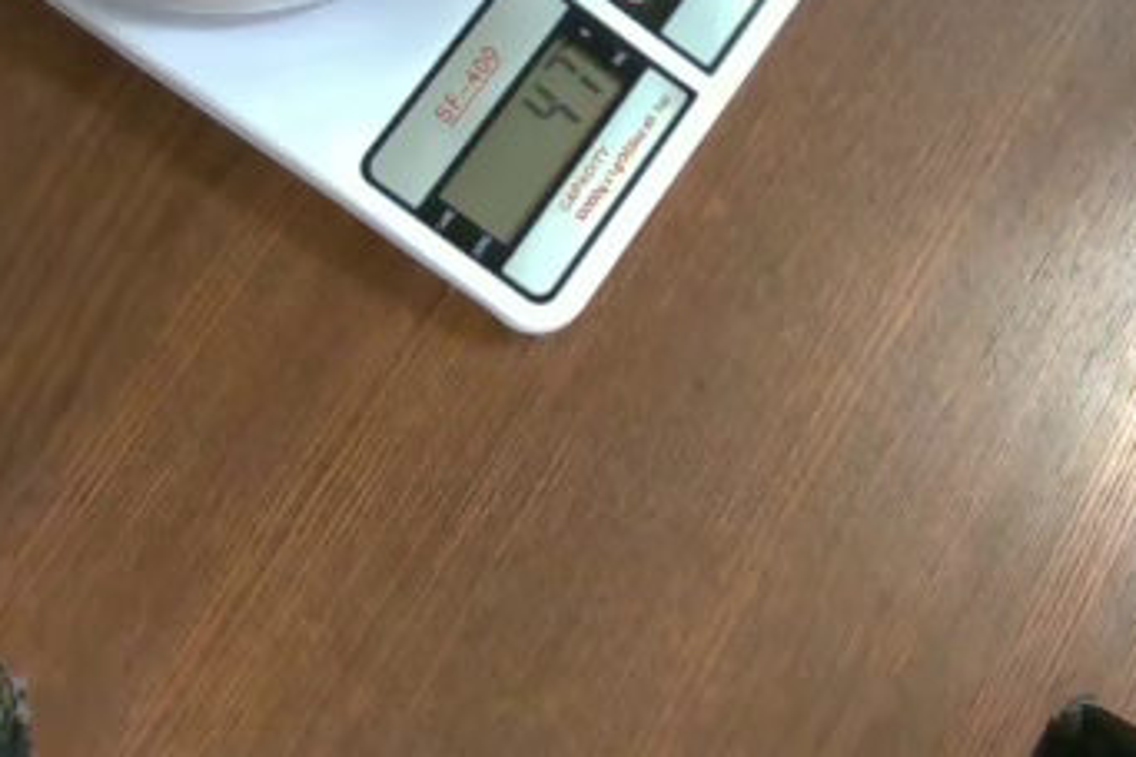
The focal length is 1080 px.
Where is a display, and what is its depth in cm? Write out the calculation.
Pixel: (556, 111)
Endpoints: (473, 219), (596, 58)
Apparent size = sqrt((596 - 473)**2 + (219 - 58)**2) = 203 px
True size ~ 5.1 cm
Depth = focal length * true size / apparent size = 1080 * 5.1 / 203 = 27.1 cm
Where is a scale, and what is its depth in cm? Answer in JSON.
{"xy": [466, 1], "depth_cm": 26.3}
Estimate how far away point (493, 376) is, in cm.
27.2
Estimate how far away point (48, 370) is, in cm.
26.6
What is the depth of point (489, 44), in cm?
26.3
